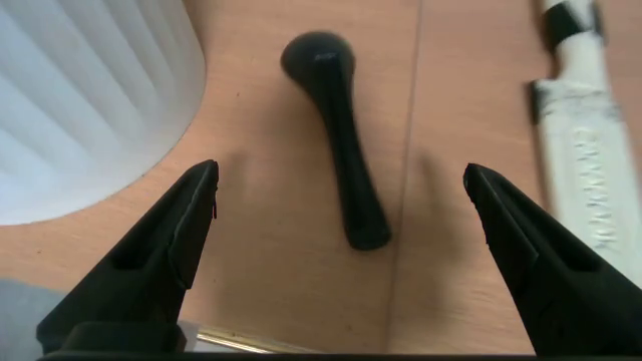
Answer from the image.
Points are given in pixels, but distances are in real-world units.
Quick check: how far is the spot at (62,92) from the spot at (543,269)? 166 mm
Is the spot at (543,269) at less than 51 mm from the camera? no
How do the spot at (508,232) and the spot at (44,94) compare, which is closer to the camera? the spot at (508,232)
